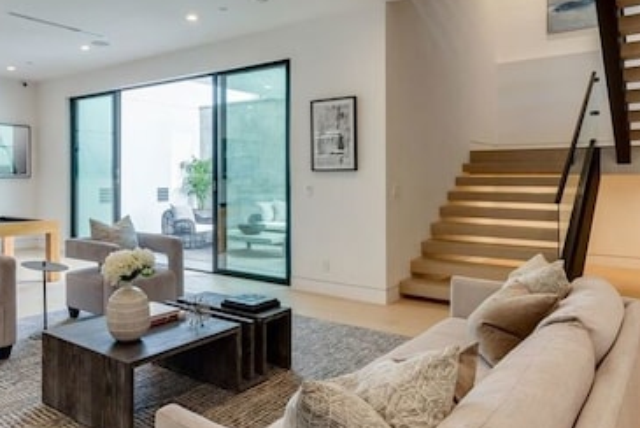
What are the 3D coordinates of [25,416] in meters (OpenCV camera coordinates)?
(-1.50, 1.03, 2.56)

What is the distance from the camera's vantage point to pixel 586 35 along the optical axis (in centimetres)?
765

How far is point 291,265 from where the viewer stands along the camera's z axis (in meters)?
5.81

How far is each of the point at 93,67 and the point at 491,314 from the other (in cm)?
684

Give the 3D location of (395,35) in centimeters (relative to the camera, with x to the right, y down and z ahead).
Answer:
(71, -175, 520)

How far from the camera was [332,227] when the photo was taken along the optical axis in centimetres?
547

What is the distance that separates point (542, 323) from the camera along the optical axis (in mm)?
2062

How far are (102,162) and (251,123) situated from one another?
2.97m

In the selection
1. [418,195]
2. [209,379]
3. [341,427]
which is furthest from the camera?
[418,195]

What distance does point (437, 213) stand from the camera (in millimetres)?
6358

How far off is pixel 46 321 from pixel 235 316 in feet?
6.21

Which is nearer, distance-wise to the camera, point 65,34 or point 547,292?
point 547,292

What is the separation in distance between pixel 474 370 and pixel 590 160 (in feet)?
14.9

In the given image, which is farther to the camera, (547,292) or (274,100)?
(274,100)

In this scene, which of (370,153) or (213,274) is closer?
(370,153)

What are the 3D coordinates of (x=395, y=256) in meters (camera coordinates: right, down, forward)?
(0.70, 0.41, 5.35)

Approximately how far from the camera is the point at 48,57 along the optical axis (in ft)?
21.3

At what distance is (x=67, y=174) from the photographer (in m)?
7.81

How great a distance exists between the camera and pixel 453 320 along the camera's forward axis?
3.18m

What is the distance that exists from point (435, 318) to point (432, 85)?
270 centimetres

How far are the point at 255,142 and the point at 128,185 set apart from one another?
8.89 ft

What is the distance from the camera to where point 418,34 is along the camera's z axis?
5.73 metres

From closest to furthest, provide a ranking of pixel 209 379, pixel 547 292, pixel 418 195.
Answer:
pixel 547 292 → pixel 209 379 → pixel 418 195
